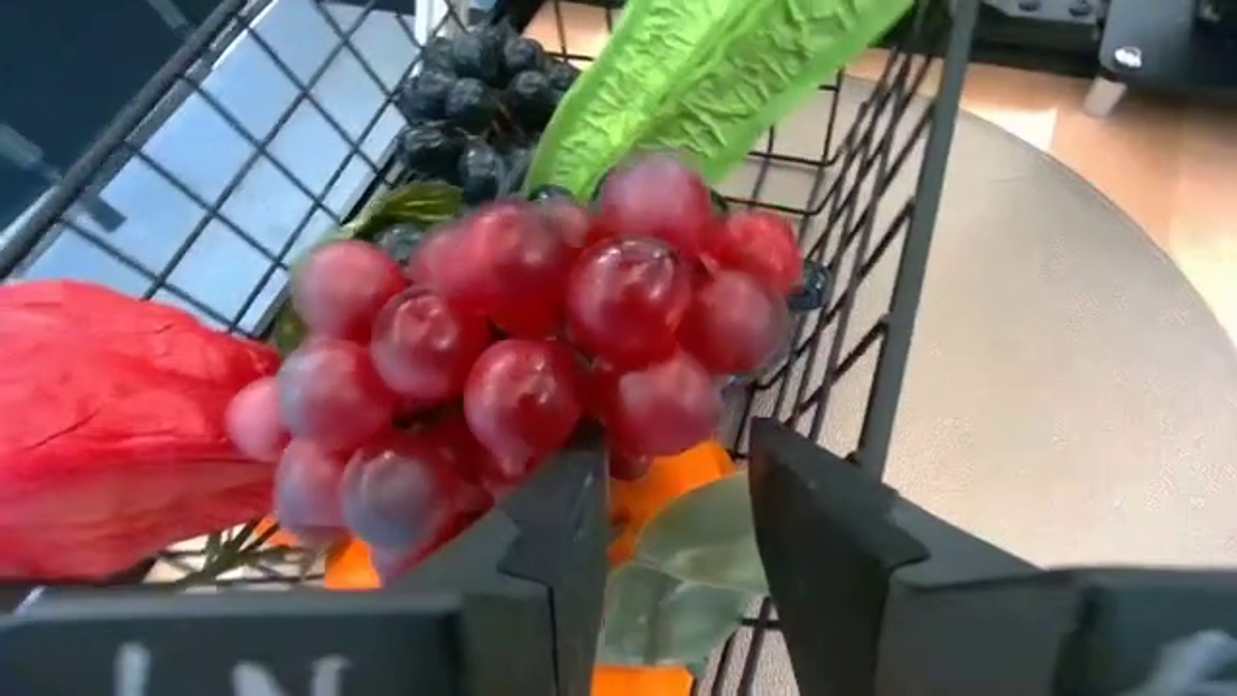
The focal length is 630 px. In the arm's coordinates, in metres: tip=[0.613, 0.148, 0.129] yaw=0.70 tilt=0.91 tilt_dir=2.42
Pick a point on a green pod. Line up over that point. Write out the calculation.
Green pod: at (716, 80)
Where the gripper would land: (681, 454)
Offset right in the image ~ 0.014 m
Offset up in the image ~ 0.127 m
Image right, in the arm's axes = (cos(yaw), sin(yaw)) = (cos(0.70), sin(0.70)) = (0.765, 0.644)
Image up, in the arm's axes = (-sin(yaw), cos(yaw)) = (-0.644, 0.765)
Move = offset right * image right + offset up * image up = 0.014 * (0.765, 0.644) + 0.127 * (-0.644, 0.765) = (-0.071, 0.106) m
Target = tip + move = (0.613, 0.148) + (-0.071, 0.106) = (0.542, 0.254) m
Length of the move = sqrt((-0.071)**2 + 0.106**2) = 0.128 m
Lined up already (within 0.02 m)? 0.128 >= 0.02, so no
